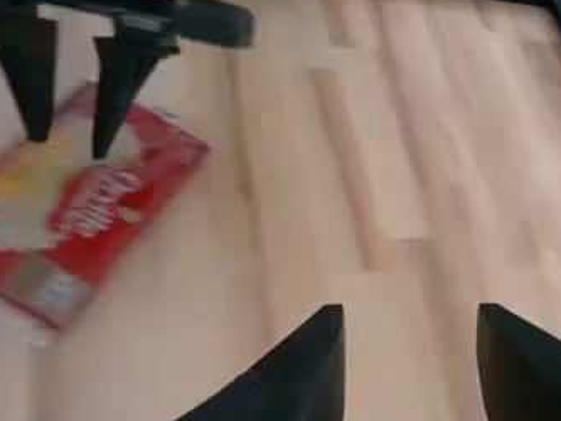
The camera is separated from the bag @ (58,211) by 0.363m.
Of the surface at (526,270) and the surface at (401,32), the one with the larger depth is the surface at (401,32).
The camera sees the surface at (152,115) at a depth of 0.424m.
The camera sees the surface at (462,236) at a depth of 0.425m.
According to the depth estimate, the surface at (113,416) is 0.314m from the camera.
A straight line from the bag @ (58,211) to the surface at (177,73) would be 0.157m long.
